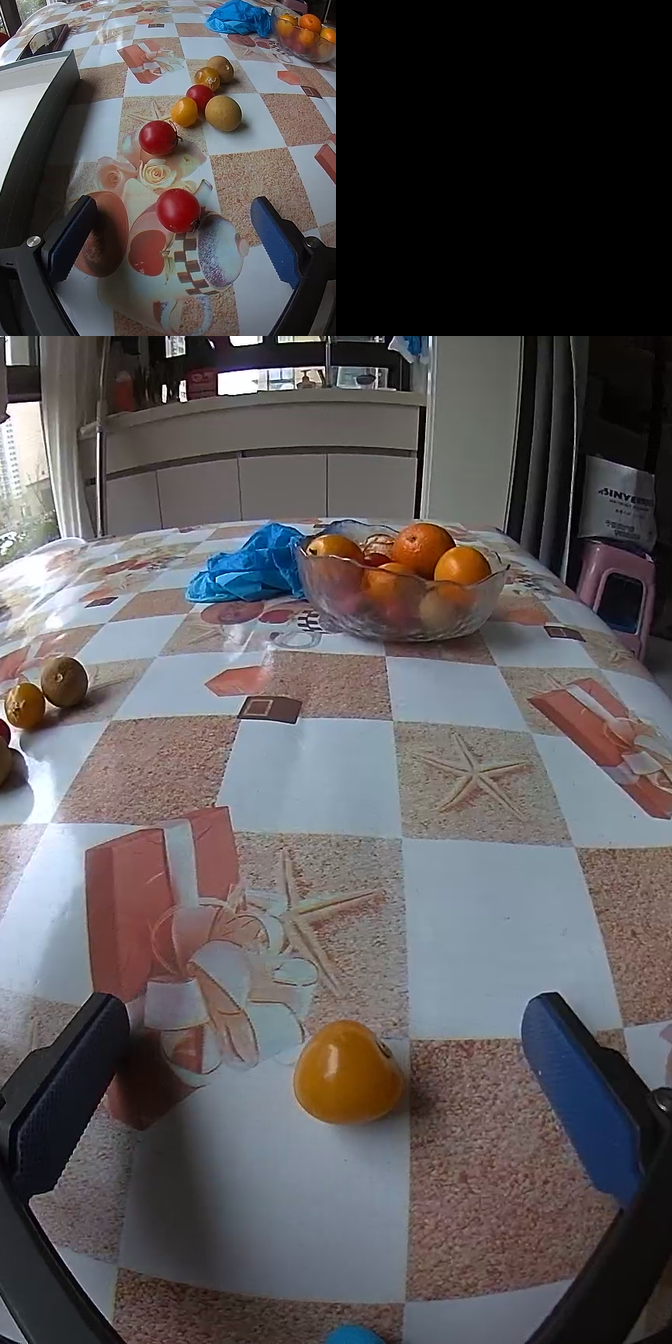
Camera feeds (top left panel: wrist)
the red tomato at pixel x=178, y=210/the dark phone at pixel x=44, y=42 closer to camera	red tomato
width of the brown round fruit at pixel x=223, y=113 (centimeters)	3
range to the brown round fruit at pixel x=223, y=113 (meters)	0.14
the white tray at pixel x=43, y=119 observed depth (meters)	0.13
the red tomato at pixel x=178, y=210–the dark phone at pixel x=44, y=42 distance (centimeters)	34
